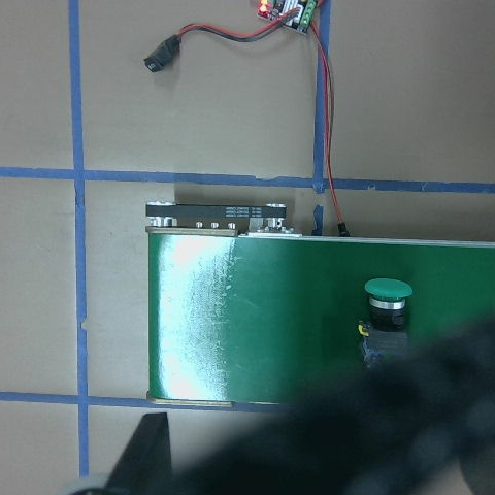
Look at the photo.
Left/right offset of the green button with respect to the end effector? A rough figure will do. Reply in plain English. My estimate is 8 centimeters to the right.
